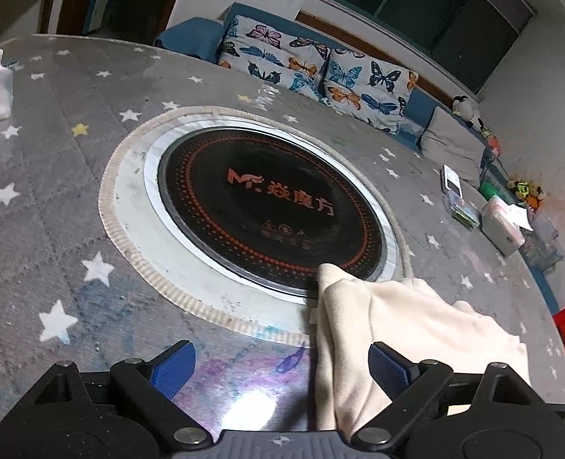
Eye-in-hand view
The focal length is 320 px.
Operator: Estimate depth: the star-patterned table near (48, 208). Answer in centimetres. A rough figure will do. Number only.
Robot: 18
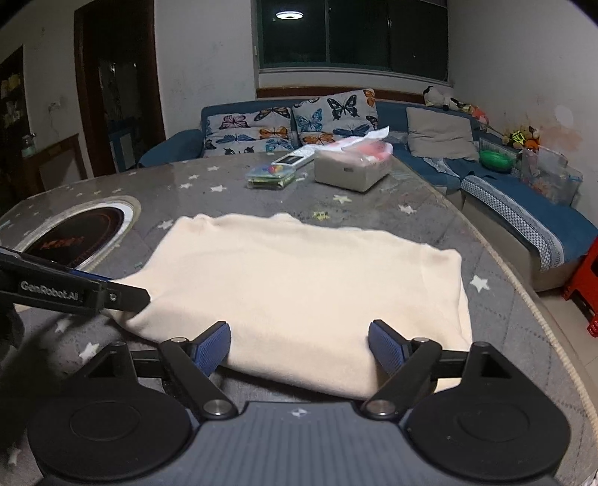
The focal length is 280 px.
Operator: Estimate depth: the spot at pixel (155, 105). Answer in centimetres. A rough figure will do. Number only.
Robot: 182
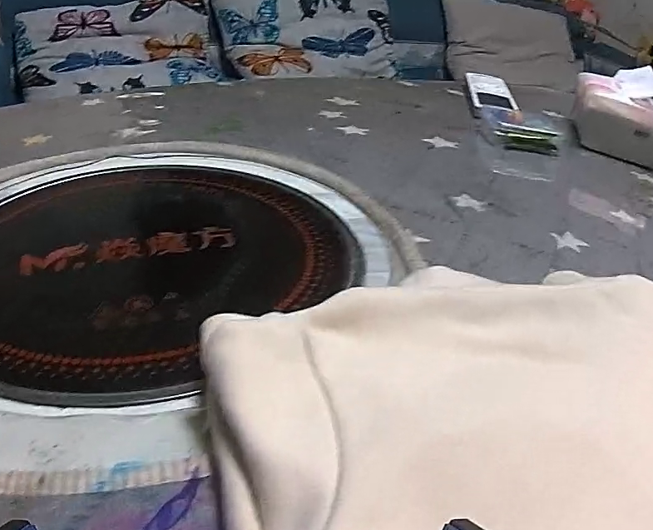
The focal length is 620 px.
Operator: Estimate depth: the spot at pixel (539, 240). Answer in centimetres. A rough figure will do. Number only.
Robot: 36
